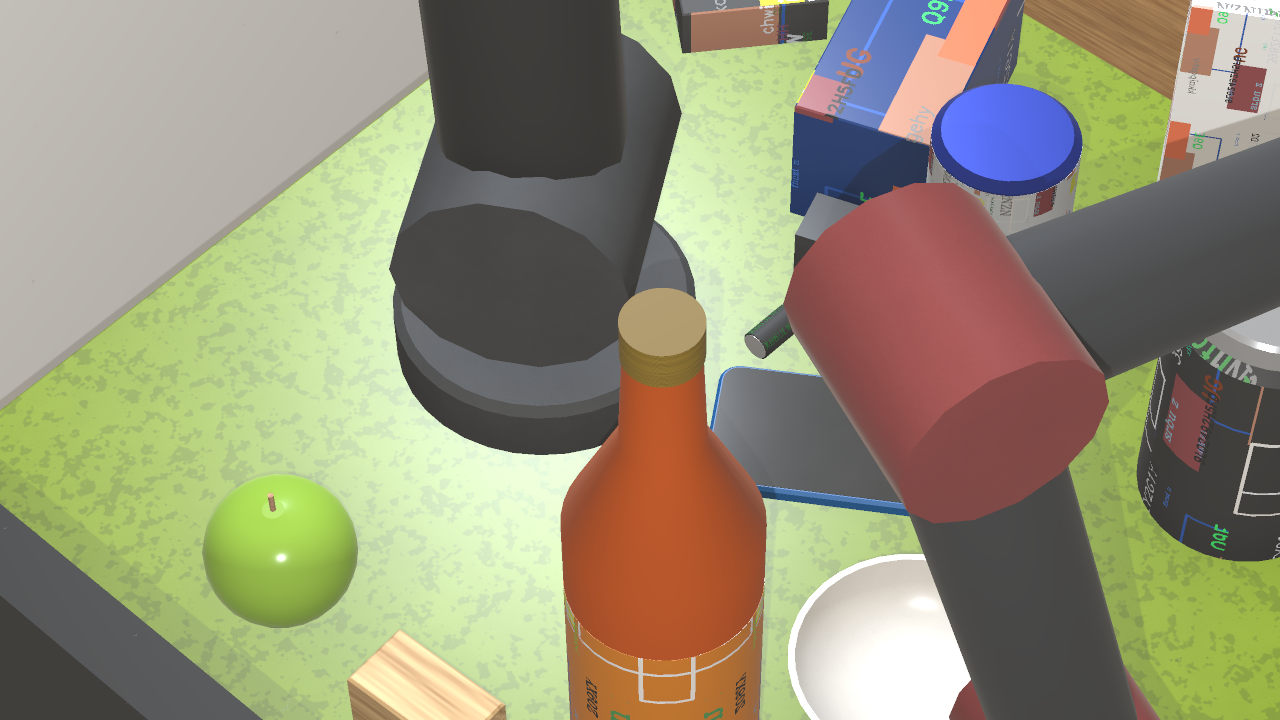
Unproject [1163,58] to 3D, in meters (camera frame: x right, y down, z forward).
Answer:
(0.426, -0.245, 2.465)

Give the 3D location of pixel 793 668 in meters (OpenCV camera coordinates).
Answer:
(0.064, 0.129, 1.265)

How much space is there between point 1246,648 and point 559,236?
344mm

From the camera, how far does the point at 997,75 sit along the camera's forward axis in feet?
4.825

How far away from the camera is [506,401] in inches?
52.75

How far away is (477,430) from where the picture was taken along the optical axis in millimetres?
1357

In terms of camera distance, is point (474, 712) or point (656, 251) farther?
point (656, 251)

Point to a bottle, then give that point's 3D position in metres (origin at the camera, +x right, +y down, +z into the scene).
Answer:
(663, 542), at (0.008, 0.065, 1.077)

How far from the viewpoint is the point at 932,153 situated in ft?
4.340

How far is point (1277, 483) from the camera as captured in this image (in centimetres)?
127.3

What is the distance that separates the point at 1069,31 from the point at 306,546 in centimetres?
135.9

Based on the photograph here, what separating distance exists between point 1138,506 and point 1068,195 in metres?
0.143

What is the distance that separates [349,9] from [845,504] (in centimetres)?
47.2

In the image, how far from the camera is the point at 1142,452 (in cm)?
133.0

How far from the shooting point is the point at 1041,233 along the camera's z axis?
2.753 feet

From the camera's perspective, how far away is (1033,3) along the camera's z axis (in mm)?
2506

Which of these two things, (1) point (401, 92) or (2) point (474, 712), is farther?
(1) point (401, 92)

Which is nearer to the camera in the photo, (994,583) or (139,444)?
(994,583)
